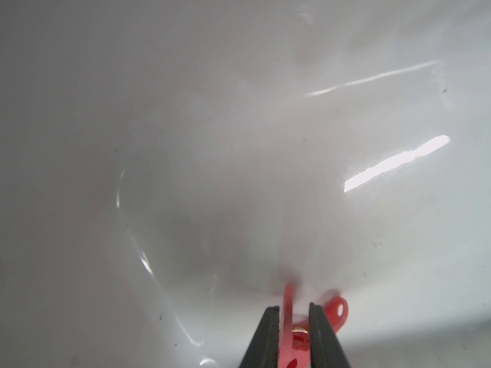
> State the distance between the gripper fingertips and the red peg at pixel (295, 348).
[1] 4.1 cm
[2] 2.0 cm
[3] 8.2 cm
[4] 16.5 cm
2
